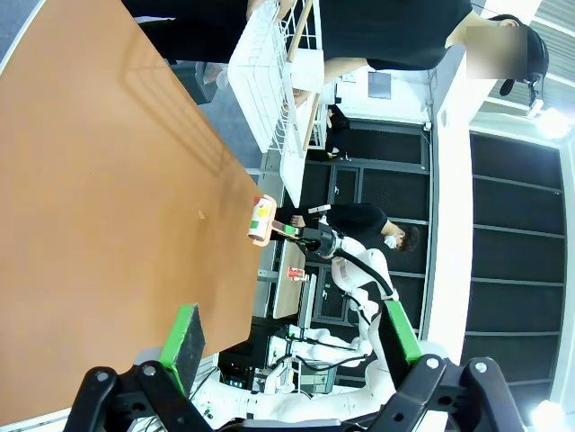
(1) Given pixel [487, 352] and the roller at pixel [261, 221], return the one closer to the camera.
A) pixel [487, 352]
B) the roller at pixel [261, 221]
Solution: B
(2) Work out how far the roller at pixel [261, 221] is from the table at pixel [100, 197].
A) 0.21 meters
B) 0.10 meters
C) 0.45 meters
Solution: C
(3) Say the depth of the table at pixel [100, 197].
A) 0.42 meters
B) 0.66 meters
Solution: A
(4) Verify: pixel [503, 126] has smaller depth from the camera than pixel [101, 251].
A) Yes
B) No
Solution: B
